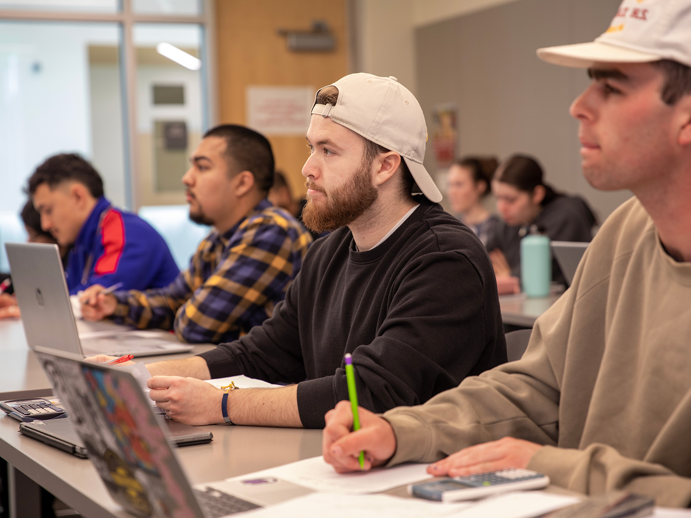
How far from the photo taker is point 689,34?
0.97 m

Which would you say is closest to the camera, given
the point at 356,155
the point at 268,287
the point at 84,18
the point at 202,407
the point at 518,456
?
the point at 518,456

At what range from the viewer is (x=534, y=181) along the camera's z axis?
3.91 metres

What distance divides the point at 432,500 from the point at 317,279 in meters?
0.91

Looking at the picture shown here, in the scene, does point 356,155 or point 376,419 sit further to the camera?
point 356,155

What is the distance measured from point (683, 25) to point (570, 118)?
3940 millimetres

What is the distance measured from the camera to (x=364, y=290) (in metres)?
1.59

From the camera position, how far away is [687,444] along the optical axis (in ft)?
3.20

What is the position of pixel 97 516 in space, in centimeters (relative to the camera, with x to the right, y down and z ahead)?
(-30, 31, 96)

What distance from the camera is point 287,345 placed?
181 cm

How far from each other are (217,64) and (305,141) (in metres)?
0.86

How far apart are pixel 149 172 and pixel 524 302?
3.50m

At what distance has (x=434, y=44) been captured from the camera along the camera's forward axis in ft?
19.4

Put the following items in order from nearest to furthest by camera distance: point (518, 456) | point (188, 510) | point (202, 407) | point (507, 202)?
1. point (188, 510)
2. point (518, 456)
3. point (202, 407)
4. point (507, 202)

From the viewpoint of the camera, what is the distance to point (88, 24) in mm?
5582

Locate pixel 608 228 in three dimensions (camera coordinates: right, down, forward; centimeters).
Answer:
(39, -5, 118)

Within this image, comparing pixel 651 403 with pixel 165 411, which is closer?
pixel 651 403

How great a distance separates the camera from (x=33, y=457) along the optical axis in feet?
3.81

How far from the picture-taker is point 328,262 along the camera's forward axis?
1.76 meters

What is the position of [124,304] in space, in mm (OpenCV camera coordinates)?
(-739, 151, 2633)

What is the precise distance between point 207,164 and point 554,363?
5.46 feet

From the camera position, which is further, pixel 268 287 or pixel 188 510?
pixel 268 287

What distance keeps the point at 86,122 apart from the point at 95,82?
0.97ft
